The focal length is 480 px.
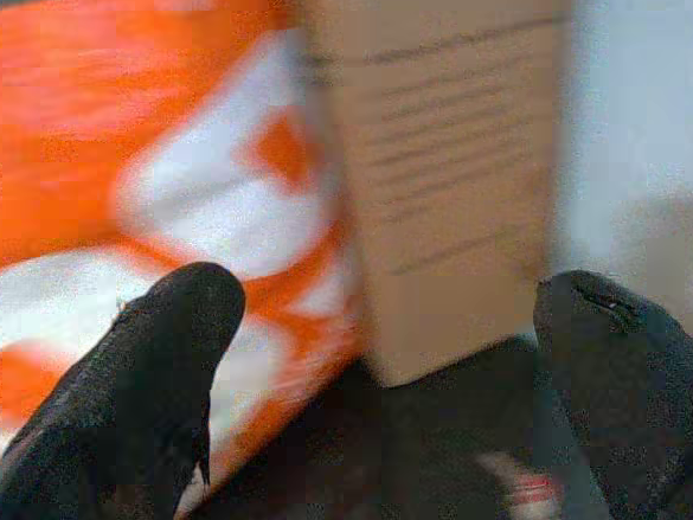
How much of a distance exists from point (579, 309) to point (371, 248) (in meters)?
0.305

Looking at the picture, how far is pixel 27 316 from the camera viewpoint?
296mm

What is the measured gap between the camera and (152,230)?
0.957 feet

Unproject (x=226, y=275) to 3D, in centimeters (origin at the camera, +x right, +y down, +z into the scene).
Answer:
(-2.5, 0.3, 10.1)

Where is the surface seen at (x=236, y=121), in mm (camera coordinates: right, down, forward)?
(-67, -84, 290)

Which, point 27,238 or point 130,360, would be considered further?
point 27,238

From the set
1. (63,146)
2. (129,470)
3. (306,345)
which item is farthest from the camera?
(306,345)

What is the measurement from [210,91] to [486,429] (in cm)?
34.7

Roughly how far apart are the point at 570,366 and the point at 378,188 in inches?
11.47

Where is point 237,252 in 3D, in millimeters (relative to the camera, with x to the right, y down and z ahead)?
(-73, -5, 324)

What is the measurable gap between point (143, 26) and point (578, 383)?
26.3cm

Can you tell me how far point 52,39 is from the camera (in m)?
0.240

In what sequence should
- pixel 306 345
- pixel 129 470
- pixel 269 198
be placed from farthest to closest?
1. pixel 306 345
2. pixel 269 198
3. pixel 129 470

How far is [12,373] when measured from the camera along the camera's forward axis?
0.307 metres

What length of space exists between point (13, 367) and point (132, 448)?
12.10 inches

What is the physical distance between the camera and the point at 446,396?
17.93 inches

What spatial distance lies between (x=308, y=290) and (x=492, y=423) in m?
0.204

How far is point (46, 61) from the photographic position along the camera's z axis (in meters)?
0.243

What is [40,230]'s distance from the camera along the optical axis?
27.5 centimetres

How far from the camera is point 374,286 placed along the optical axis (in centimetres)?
40.7

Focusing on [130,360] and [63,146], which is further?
[63,146]

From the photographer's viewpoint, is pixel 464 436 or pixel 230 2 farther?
pixel 464 436

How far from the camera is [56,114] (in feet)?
0.827
